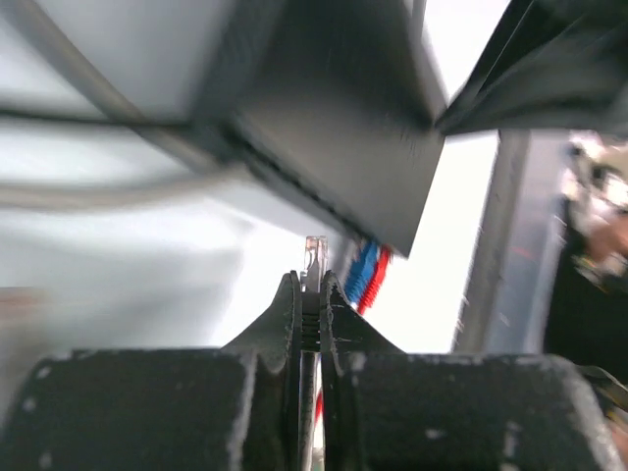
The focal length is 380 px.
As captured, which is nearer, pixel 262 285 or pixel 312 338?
pixel 312 338

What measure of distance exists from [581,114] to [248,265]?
0.485 ft

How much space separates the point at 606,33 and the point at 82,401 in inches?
6.27

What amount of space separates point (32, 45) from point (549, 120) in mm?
184

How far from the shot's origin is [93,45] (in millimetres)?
111

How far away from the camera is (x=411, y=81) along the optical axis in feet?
0.628

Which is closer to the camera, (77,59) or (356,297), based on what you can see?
(77,59)

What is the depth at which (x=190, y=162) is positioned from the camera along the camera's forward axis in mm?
139

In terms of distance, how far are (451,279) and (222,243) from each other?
27.4 centimetres

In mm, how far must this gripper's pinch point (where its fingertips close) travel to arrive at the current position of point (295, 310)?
45

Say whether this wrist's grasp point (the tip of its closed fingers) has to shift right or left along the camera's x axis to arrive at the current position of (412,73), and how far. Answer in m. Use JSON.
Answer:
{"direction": "right", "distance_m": 0.049}

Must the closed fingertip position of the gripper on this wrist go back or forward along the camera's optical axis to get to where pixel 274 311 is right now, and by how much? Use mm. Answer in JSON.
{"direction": "back", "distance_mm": 45}

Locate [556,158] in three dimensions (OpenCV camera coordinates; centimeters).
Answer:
(43.9, -14.7, 69.6)

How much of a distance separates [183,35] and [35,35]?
4.5 cm

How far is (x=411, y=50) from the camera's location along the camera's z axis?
185mm

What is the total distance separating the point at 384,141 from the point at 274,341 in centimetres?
12.8

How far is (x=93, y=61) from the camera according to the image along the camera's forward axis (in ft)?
0.366

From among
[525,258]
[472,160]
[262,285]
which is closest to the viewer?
[262,285]

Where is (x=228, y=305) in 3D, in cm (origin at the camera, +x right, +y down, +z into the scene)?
(-3.8, 2.9, 16.5)

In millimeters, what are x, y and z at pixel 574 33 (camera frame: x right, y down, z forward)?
(86, -68, 127)

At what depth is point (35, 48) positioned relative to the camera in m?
0.101

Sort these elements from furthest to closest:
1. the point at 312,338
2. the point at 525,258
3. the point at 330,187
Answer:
1. the point at 525,258
2. the point at 330,187
3. the point at 312,338

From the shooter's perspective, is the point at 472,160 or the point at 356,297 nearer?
the point at 356,297

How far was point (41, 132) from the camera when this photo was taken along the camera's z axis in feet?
0.343

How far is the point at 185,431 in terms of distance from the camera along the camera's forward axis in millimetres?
31

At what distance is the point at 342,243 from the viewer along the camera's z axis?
0.739 ft

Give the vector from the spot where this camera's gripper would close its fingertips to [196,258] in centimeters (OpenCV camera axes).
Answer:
(-4.5, -1.0, 0.0)
